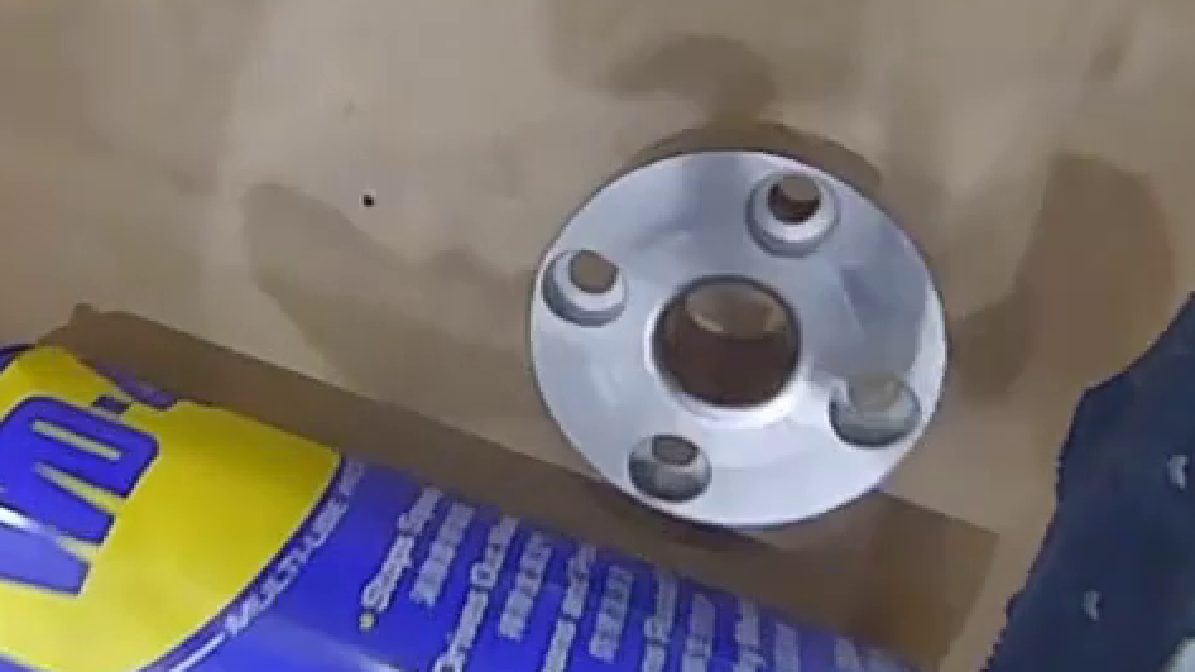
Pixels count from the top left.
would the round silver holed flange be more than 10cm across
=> no
